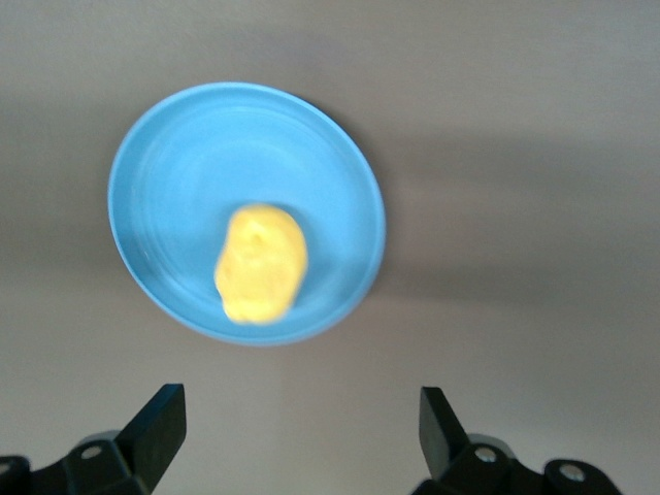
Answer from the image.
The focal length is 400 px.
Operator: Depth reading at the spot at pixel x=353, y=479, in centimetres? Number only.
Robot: 41.5
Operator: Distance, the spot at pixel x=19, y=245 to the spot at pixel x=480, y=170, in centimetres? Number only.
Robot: 36.9
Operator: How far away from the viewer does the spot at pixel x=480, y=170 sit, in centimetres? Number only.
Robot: 28.5
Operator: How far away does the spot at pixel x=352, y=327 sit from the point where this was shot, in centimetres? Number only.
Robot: 34.1
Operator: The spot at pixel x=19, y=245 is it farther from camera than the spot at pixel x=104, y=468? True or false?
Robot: True
